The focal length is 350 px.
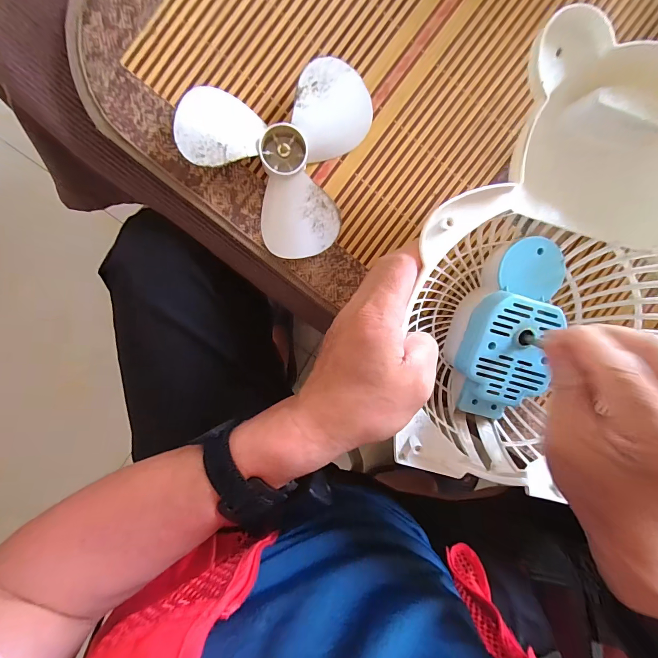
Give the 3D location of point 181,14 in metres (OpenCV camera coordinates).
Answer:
(-0.119, -0.252, 0.282)

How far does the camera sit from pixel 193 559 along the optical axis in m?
0.293

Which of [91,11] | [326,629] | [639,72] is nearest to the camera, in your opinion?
[326,629]

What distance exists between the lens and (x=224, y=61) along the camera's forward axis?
29.0 cm

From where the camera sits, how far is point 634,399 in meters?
0.191

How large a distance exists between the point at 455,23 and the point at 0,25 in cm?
37.3

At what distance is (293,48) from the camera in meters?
0.294

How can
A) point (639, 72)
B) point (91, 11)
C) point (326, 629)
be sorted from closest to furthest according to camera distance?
1. point (326, 629)
2. point (639, 72)
3. point (91, 11)

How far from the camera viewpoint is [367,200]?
1.037 ft

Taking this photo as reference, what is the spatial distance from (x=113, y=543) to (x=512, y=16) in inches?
20.24

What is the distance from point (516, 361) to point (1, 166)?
133.1 centimetres

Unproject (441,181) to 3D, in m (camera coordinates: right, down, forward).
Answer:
(0.103, -0.134, 0.320)

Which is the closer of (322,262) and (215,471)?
(215,471)

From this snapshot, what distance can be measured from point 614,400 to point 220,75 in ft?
1.202

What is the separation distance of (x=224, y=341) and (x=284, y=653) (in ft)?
0.835

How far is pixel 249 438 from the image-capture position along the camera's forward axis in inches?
9.15

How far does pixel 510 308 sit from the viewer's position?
11.03 inches

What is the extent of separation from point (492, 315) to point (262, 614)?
0.848ft

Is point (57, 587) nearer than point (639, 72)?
Yes

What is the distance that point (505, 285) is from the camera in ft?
0.976

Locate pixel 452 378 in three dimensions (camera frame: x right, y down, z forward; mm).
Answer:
(119, 47, 339)

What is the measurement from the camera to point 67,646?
21.9 cm

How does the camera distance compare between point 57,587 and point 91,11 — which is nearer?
point 57,587
